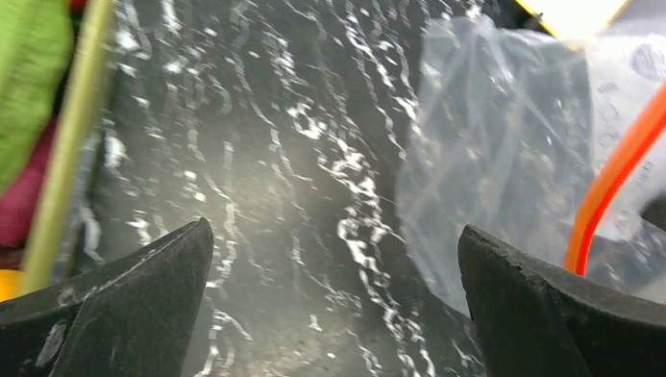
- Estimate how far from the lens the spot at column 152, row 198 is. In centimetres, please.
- 37.5 centimetres
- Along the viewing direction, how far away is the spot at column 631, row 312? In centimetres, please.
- 7.1 centimetres
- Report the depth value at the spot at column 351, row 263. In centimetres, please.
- 42.9 centimetres
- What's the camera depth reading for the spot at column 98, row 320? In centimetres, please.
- 8.3 centimetres
